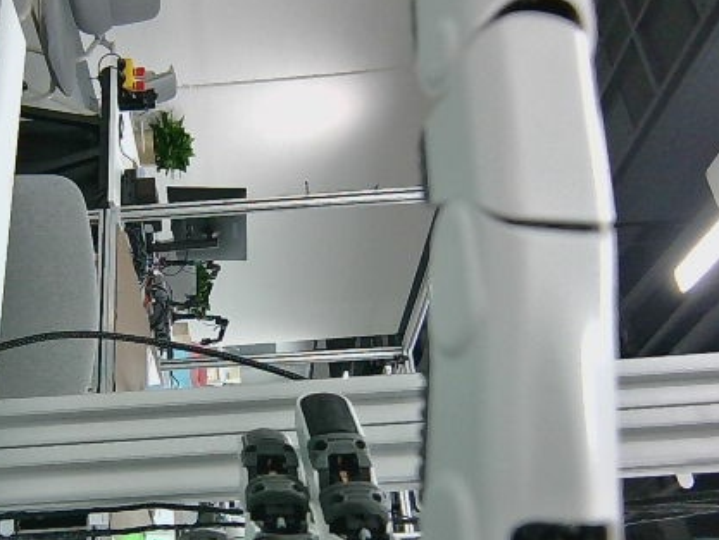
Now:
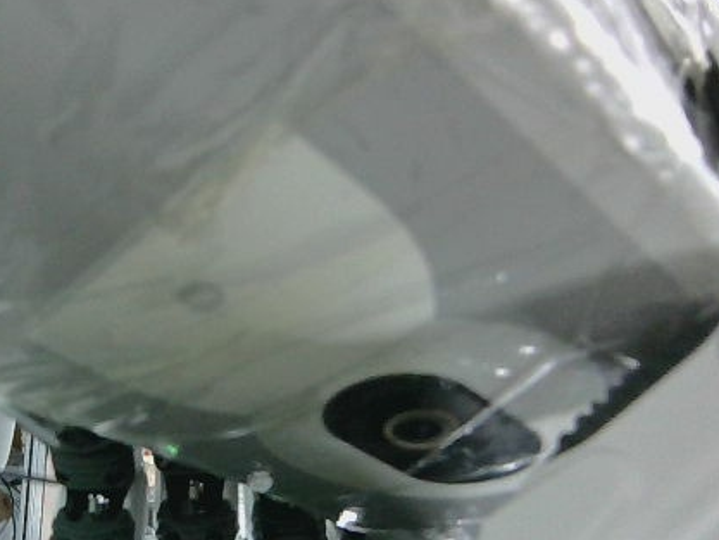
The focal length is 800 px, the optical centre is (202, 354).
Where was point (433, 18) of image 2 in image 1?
out of view
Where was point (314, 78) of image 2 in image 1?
out of view
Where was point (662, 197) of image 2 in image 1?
out of view
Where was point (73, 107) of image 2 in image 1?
out of view
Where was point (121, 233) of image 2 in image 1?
out of view
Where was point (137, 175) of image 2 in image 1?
out of view
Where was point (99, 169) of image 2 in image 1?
out of view
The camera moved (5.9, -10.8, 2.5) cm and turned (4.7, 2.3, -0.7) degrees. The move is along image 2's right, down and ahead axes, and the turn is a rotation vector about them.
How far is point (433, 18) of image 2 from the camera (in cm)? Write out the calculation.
Match in image 1: out of view, so can't triangulate
Depth ~ 6.3 cm
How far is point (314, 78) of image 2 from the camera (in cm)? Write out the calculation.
Match in image 1: out of view, so can't triangulate
Depth ~ 6.8 cm
